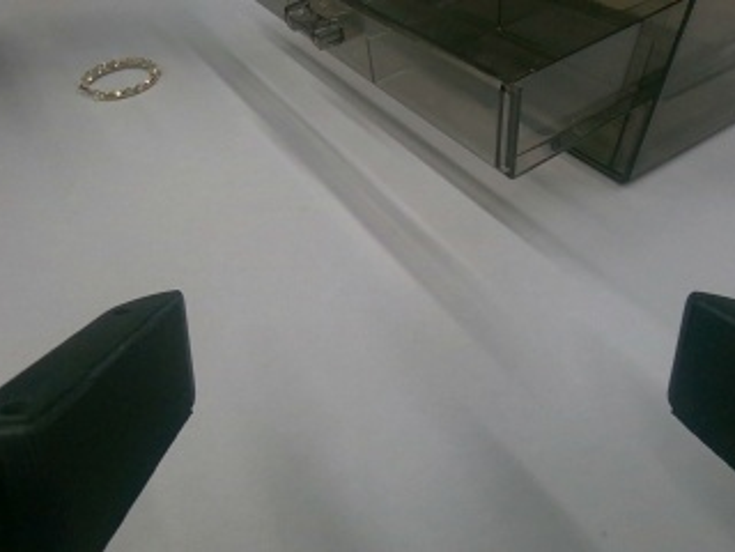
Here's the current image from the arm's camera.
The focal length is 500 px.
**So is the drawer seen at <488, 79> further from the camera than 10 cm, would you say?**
yep

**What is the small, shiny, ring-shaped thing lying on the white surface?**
It looks like a bracelet.

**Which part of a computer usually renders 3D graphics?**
The graphics card, or GPU

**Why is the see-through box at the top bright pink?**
The see-through box isn't bright pink; it's a smoky grey.

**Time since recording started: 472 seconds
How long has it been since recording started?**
472 seconds

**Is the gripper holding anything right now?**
No, the gripper's jaws are open with nothing between them.

